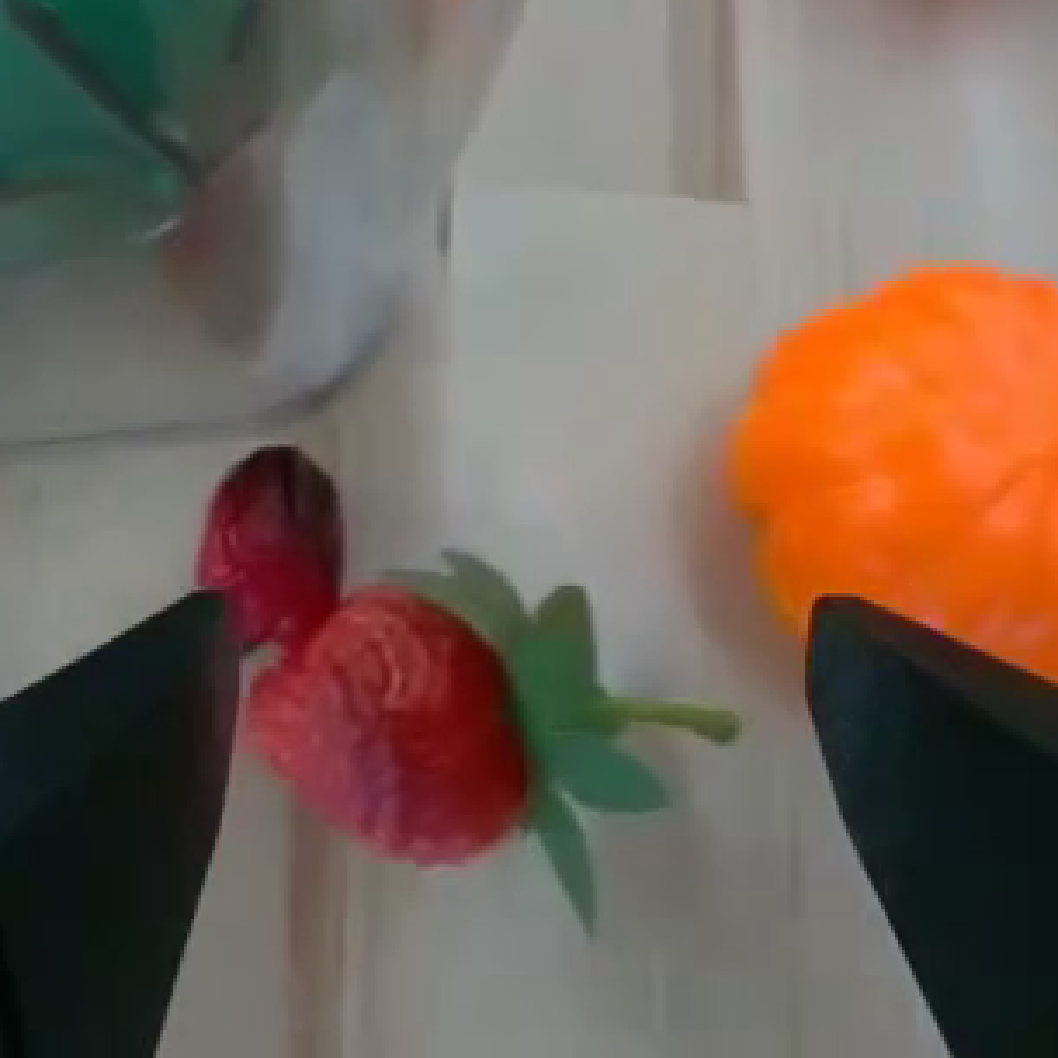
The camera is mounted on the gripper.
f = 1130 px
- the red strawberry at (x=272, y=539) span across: 0.016 metres
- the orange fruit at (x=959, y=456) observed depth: 0.120 metres
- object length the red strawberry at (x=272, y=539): 0.024 metres
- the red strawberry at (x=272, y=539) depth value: 0.132 metres
